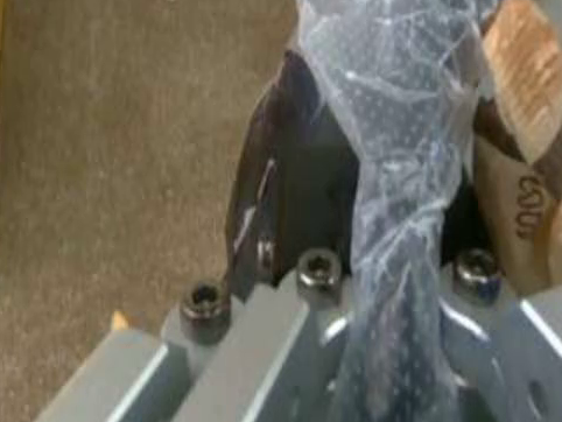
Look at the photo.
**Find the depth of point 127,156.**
52.7 cm

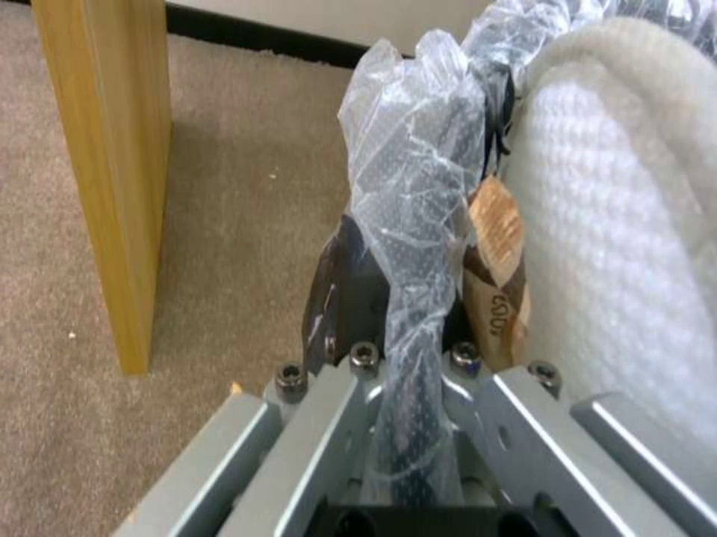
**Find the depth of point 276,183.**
64.5 cm

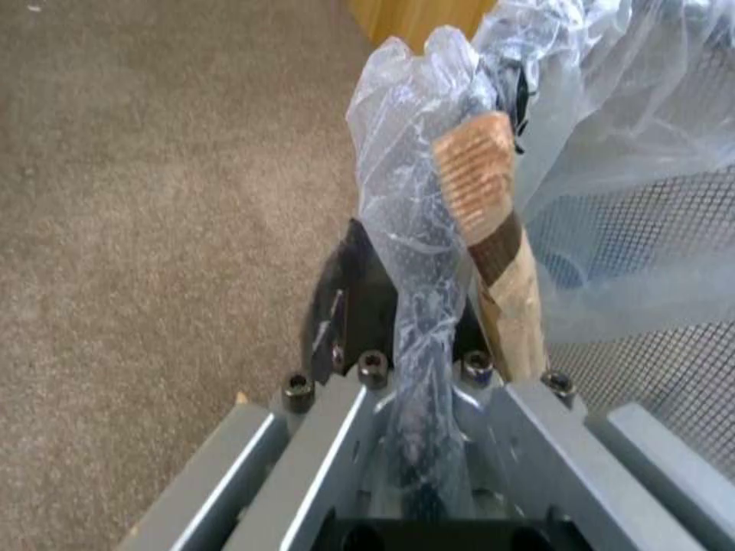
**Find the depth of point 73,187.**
37.0 cm

